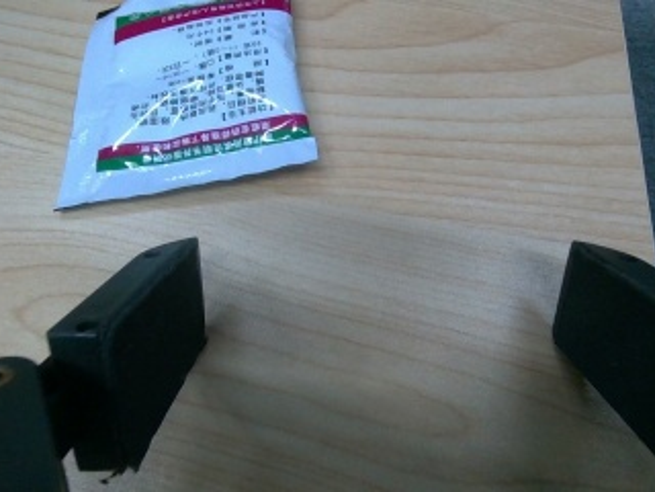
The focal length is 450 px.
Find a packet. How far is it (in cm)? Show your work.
Position in the image: (189, 113)
Opposite edges: (77, 108), (292, 69)
Size in the image = √((292 − 77)² + (108 − 69)²) = 219 px
True size ≈ 6.5 cm
Depth = focal length × true size / size in the image = 450 × 6.5 / 219 = 13.4 cm
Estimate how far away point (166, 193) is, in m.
0.119
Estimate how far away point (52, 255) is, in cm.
11.0
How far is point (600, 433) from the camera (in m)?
0.090
